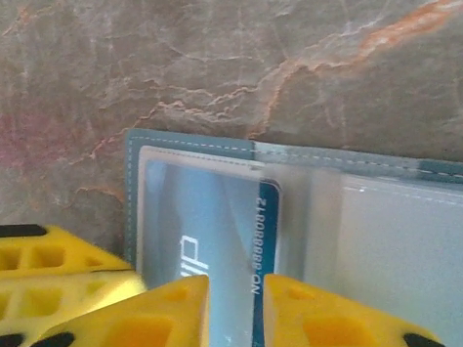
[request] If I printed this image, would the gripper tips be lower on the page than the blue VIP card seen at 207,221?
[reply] yes
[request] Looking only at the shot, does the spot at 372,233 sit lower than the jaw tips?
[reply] no
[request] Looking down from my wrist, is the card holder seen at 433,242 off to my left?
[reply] no
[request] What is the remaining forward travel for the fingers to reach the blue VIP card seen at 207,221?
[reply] 0.028 meters
